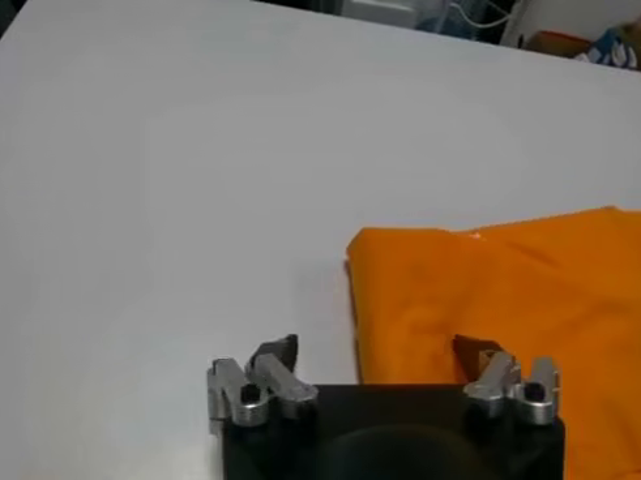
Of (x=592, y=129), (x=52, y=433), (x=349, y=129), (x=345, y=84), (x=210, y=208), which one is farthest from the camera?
(x=592, y=129)

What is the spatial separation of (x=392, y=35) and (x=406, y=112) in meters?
0.171

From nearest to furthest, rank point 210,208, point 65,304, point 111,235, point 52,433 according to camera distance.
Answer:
point 52,433
point 65,304
point 111,235
point 210,208

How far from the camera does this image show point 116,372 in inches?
8.20

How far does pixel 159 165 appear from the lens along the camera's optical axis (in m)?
0.304

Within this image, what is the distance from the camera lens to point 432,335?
23.0cm

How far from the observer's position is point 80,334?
21.7 cm

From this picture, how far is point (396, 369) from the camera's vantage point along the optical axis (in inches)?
8.33

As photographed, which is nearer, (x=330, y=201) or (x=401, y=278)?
(x=401, y=278)

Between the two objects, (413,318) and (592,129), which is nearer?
(413,318)

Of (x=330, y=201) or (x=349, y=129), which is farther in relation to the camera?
(x=349, y=129)

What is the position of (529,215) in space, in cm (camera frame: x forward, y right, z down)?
(34.5, 17.5, -2.0)

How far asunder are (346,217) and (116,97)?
7.96 inches

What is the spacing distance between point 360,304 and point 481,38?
1.925m

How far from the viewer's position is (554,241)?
0.283 meters

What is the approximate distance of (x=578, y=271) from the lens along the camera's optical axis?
266mm

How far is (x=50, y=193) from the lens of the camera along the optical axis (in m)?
0.271

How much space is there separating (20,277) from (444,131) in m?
0.347

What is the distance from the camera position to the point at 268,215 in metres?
0.292

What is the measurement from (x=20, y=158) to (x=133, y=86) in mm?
109

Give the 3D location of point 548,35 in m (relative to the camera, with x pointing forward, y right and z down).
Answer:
(2.080, 1.163, -1.039)

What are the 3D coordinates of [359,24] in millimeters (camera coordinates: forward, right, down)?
(530, 50, -268)

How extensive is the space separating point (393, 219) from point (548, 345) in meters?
0.132
